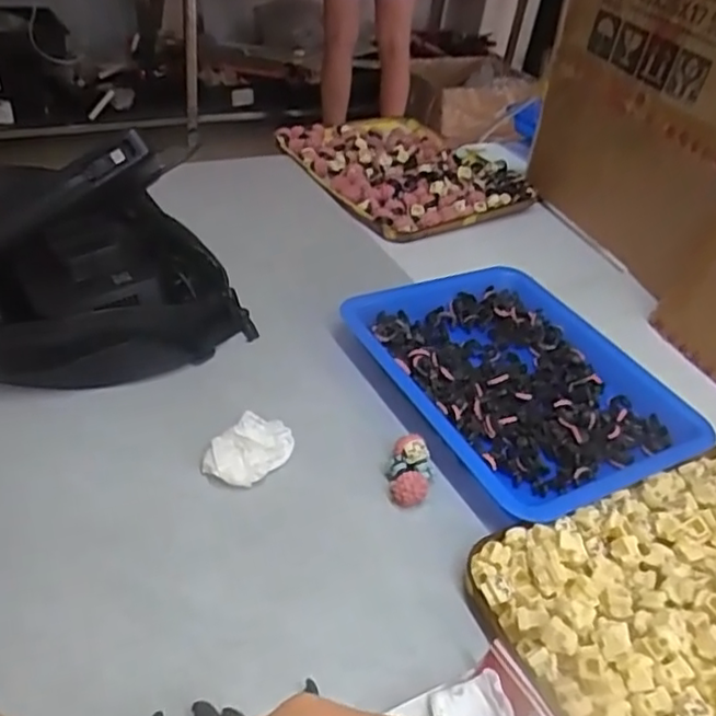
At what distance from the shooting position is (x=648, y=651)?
0.312 meters

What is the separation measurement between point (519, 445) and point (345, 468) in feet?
0.362

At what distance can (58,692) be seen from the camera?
11.40 inches

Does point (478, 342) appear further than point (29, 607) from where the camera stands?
Yes

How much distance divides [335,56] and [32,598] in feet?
7.602

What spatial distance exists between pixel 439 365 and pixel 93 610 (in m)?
0.249

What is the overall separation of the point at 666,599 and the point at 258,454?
0.727 feet

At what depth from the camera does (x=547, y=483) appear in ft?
1.352

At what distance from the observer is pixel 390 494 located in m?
0.396

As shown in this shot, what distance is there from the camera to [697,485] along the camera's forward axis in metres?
0.398

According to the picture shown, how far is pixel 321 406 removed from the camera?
17.70 inches

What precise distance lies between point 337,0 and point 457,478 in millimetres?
2139

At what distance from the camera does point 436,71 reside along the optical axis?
256.8 centimetres

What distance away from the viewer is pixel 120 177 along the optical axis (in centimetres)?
45.2

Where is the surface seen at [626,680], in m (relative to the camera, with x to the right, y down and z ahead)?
(0.119, 0.143, 0.306)

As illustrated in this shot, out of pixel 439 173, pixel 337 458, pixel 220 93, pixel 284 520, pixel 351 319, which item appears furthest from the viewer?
pixel 220 93

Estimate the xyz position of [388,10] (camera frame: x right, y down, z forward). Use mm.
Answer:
(96, -1109, 2204)

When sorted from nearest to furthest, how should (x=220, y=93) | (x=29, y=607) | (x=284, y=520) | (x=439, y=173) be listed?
(x=29, y=607)
(x=284, y=520)
(x=439, y=173)
(x=220, y=93)

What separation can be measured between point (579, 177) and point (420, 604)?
49.1 cm

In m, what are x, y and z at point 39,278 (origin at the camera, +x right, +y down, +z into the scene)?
(-0.198, -0.049, 0.430)

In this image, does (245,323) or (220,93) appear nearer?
(245,323)

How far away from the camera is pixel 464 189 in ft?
2.264

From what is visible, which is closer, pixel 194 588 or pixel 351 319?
pixel 194 588
